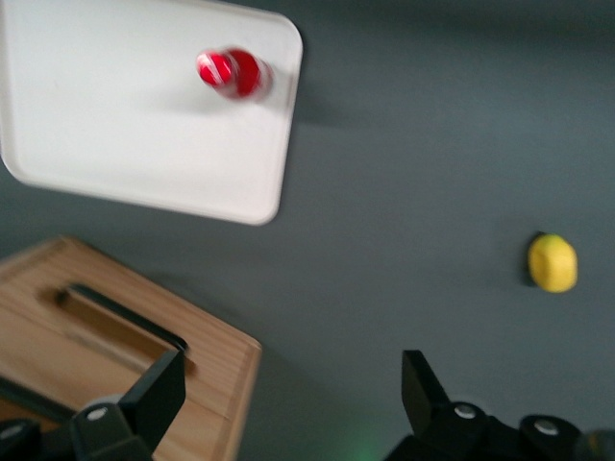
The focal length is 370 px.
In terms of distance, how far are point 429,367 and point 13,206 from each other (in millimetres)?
617

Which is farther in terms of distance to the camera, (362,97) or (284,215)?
(284,215)

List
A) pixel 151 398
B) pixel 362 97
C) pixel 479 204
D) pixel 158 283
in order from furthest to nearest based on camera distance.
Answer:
pixel 158 283
pixel 479 204
pixel 362 97
pixel 151 398

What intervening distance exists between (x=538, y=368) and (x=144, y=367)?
1.971 ft

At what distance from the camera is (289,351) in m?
0.60

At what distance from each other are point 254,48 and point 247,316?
0.38 m

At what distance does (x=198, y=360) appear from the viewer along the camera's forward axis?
1.581ft

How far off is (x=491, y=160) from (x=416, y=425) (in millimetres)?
461

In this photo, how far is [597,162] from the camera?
49.5cm

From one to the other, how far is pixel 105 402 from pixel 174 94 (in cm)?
44.5

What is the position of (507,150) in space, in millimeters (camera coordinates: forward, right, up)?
(490, 261, 108)

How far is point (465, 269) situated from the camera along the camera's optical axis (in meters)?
0.55

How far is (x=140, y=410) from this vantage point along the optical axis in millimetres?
107

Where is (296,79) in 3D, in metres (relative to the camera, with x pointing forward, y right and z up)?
(0.462, -0.019, 0.190)

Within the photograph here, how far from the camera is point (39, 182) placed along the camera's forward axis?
510 millimetres

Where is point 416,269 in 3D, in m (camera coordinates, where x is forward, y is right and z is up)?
(0.549, 0.155, -0.057)

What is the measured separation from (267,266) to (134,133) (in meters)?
0.26

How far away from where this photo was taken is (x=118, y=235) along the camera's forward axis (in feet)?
1.76

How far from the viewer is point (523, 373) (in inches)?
24.04

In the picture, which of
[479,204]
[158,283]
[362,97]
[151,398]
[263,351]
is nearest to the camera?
[151,398]

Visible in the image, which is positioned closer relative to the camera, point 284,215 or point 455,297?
point 284,215

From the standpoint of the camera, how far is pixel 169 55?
0.46m

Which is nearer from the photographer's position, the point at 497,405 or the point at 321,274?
the point at 321,274
